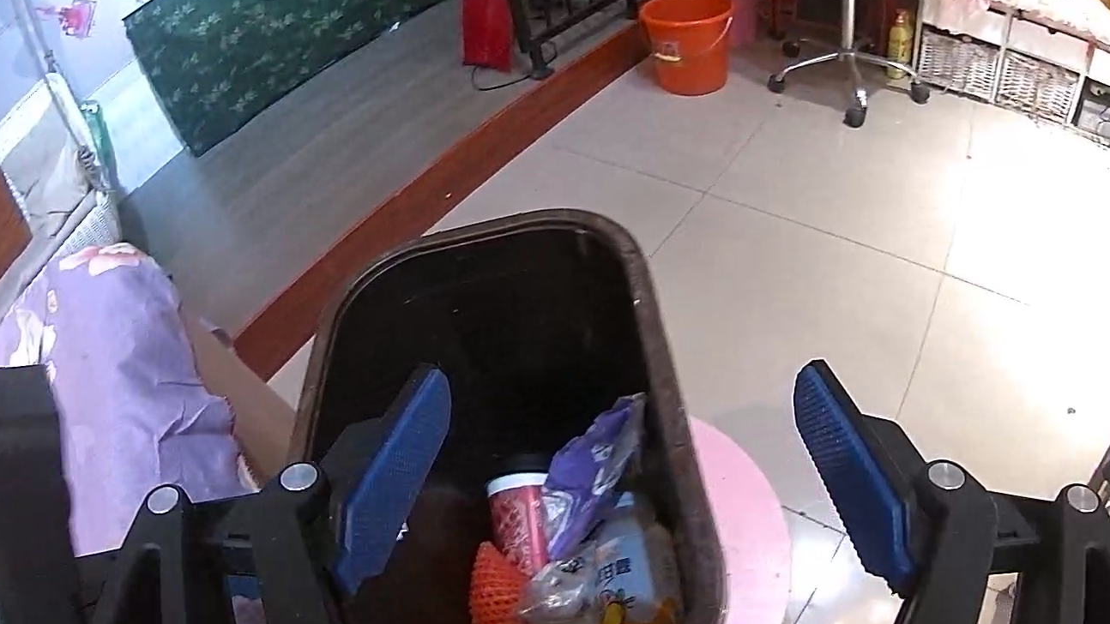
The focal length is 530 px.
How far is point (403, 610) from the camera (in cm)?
25.3
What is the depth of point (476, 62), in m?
1.70
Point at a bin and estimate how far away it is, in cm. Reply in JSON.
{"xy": [349, 315], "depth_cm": 30.9}
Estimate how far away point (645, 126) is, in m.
1.51
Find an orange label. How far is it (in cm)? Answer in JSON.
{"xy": [636, 589], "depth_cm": 29.9}
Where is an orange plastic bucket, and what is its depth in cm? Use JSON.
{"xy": [688, 40], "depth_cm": 148.0}
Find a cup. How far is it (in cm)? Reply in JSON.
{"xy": [521, 520], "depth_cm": 40.1}
